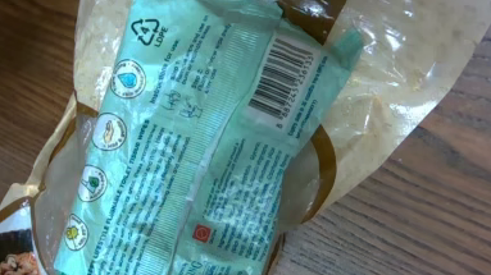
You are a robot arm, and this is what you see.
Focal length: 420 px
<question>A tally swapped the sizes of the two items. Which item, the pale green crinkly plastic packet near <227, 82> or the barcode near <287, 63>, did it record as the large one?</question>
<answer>The barcode</answer>
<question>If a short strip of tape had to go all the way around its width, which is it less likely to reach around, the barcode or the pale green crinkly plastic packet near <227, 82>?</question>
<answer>The pale green crinkly plastic packet</answer>
